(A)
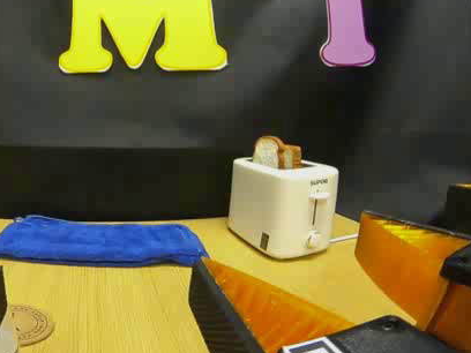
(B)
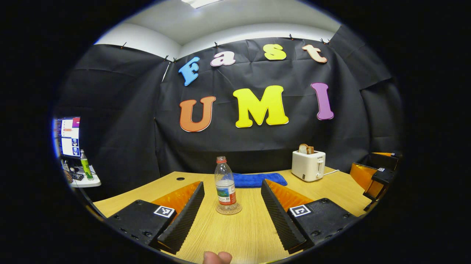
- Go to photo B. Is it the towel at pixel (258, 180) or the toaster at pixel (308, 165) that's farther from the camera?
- the towel
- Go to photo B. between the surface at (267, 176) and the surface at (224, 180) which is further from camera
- the surface at (267, 176)
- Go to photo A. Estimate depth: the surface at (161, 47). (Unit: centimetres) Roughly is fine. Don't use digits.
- sixty-five centimetres
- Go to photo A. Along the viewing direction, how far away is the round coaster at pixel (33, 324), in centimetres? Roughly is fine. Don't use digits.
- thirty-two centimetres
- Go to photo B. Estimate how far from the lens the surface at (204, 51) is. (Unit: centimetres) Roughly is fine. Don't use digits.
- ninety-one centimetres
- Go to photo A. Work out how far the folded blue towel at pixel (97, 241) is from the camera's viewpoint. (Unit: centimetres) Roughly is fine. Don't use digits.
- fifty-five centimetres
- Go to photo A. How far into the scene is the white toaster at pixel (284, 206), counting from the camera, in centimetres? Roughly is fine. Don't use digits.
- fifty-four centimetres
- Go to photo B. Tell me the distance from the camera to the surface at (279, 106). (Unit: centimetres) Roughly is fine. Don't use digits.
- sixty-eight centimetres
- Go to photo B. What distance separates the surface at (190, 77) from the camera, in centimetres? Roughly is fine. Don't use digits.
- ninety centimetres
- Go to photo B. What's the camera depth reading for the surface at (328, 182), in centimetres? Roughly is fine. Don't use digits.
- thirty-seven centimetres
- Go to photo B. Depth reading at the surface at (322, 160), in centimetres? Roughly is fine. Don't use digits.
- forty-two centimetres
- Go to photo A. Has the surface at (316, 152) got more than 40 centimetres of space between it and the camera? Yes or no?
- yes
